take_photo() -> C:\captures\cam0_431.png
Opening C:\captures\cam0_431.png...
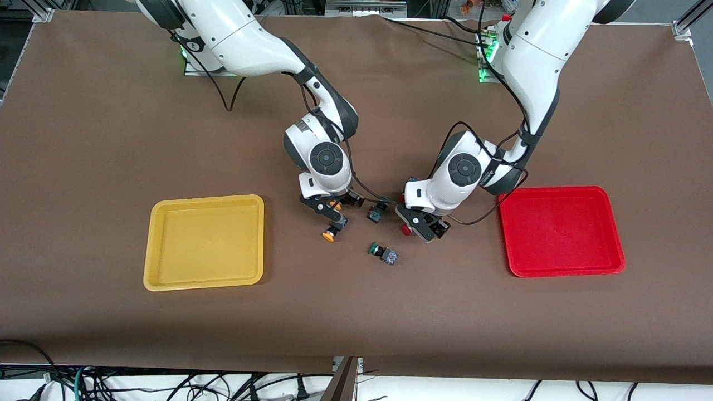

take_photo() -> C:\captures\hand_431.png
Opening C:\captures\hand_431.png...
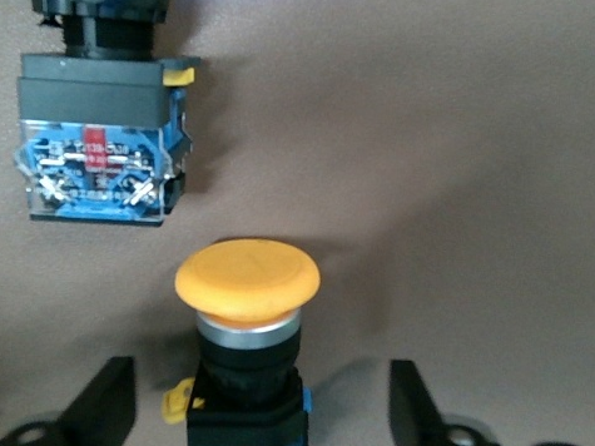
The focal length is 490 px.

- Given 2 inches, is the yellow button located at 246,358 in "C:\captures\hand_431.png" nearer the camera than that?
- no
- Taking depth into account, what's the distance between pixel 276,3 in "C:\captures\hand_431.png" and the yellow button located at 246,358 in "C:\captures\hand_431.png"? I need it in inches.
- 3.8 inches
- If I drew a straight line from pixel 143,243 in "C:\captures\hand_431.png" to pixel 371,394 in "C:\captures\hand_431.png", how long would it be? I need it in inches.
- 3.5 inches
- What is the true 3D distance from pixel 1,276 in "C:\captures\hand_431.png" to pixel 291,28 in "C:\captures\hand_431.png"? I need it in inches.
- 4.6 inches
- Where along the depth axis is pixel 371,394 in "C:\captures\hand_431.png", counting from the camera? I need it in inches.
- 6.5 inches
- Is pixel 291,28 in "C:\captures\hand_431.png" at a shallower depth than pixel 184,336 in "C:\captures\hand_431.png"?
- yes
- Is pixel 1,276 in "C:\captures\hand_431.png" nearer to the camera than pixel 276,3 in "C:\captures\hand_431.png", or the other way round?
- pixel 276,3 in "C:\captures\hand_431.png"
